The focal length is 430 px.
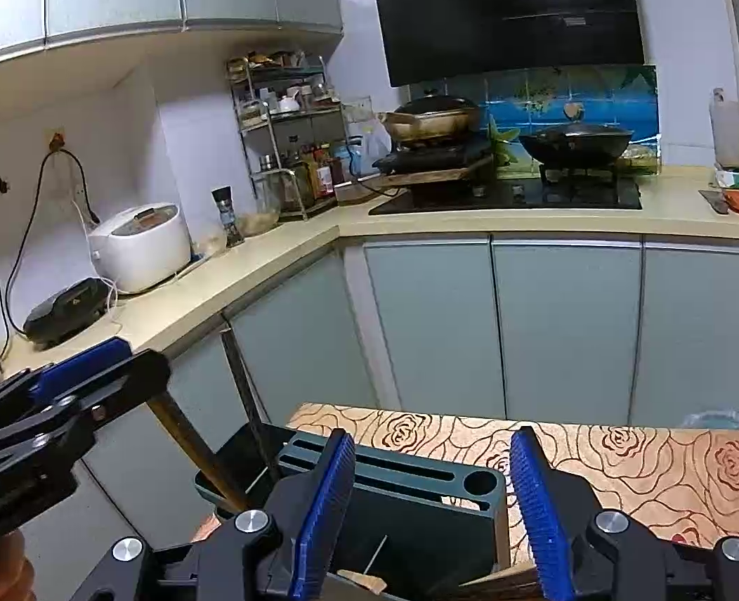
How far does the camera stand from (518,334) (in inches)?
42.63

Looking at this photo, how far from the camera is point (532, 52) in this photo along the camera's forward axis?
1121 millimetres

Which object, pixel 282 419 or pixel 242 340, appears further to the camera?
pixel 282 419

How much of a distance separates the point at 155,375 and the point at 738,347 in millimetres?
1149

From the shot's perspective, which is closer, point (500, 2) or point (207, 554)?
point (207, 554)

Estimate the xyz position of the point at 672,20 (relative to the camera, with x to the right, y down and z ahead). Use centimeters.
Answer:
(90.8, -93.8, 90.7)

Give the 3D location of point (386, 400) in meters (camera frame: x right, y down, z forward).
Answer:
(0.055, 0.338, 1.446)

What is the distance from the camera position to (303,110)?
4.656 feet

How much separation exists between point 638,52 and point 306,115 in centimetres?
111.8

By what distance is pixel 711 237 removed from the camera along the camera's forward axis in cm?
72.0

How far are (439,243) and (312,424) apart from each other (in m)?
0.65

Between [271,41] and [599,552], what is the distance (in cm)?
164.2

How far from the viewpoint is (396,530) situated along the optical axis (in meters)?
0.25

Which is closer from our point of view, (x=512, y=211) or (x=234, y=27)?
(x=512, y=211)

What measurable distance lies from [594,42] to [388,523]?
1.36 metres

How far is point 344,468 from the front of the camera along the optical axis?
0.355ft

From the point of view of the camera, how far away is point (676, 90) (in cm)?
101.1

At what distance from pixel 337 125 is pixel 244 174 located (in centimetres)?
45.7

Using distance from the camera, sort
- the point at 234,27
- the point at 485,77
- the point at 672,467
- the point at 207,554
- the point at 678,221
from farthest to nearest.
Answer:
the point at 485,77, the point at 234,27, the point at 678,221, the point at 672,467, the point at 207,554

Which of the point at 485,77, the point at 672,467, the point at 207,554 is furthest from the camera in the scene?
the point at 485,77

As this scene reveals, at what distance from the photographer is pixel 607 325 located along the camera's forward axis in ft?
3.09

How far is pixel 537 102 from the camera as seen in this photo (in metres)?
1.29

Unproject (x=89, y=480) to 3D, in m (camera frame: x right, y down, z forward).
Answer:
(-0.520, 0.303, 0.611)
